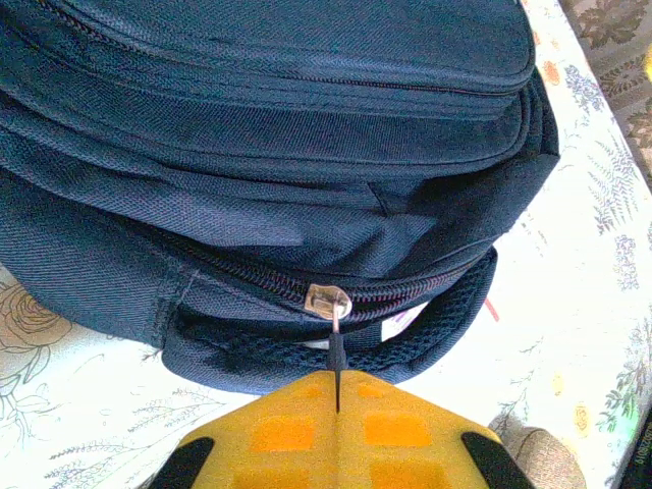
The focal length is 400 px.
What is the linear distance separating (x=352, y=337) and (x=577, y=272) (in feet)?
0.955

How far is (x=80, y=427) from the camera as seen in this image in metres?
0.147

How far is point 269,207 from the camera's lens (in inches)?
4.91

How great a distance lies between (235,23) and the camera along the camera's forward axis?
0.116 m

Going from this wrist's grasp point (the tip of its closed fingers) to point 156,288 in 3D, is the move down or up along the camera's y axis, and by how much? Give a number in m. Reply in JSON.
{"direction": "up", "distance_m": 0.022}

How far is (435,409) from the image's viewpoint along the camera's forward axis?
0.072m

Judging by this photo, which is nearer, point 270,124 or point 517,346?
point 270,124

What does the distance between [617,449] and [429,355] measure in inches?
11.10

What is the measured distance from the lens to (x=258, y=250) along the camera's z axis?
5.02 inches

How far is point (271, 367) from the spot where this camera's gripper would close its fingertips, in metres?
0.046

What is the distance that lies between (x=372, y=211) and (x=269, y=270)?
0.157ft

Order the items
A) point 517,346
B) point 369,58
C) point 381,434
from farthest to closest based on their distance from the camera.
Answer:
point 517,346 > point 369,58 > point 381,434

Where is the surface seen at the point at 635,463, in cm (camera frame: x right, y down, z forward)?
(25.2, 17.9, 32.5)

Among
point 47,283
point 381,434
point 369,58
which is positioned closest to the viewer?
point 381,434

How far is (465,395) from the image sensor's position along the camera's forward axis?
24.7 cm

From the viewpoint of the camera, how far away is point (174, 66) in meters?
0.113

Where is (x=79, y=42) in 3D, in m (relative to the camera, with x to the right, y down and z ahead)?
(-0.067, -0.054, 0.105)

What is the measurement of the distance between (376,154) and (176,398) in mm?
128

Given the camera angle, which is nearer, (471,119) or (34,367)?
(34,367)

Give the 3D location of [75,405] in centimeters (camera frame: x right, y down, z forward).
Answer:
(-9.5, 6.0, 14.7)

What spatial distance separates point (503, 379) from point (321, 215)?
0.208 m

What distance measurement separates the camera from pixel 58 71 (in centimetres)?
10.6

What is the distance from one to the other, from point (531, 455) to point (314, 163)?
0.219 metres

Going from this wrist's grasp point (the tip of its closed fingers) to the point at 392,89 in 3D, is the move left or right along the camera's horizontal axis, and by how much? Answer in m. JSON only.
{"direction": "right", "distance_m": 0.022}

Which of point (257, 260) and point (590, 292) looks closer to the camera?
point (257, 260)

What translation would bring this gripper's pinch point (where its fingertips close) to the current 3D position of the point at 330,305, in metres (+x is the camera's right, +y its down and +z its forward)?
(-0.002, -0.017, 0.024)

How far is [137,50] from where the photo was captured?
0.352ft
